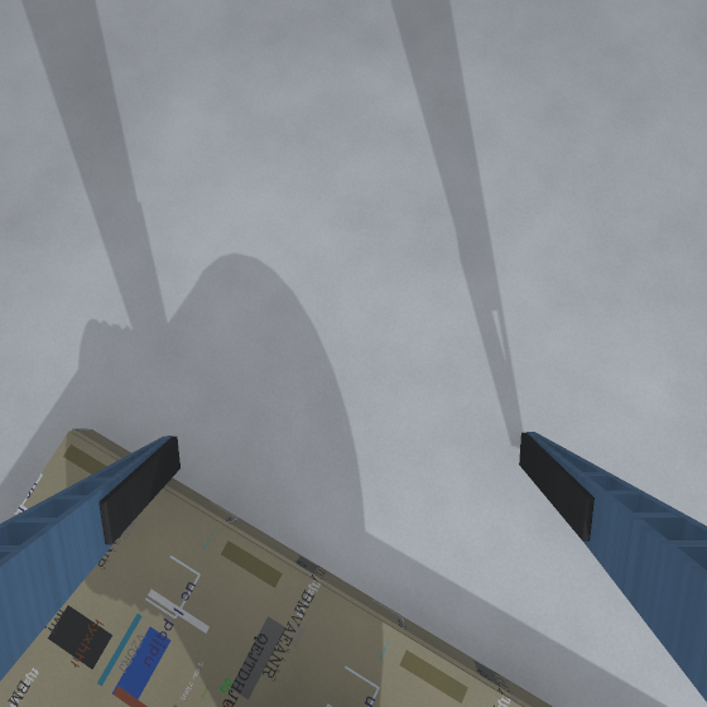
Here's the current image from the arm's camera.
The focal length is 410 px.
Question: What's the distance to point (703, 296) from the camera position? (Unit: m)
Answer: 0.143

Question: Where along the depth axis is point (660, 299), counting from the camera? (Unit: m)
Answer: 0.143

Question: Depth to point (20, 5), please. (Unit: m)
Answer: 0.181

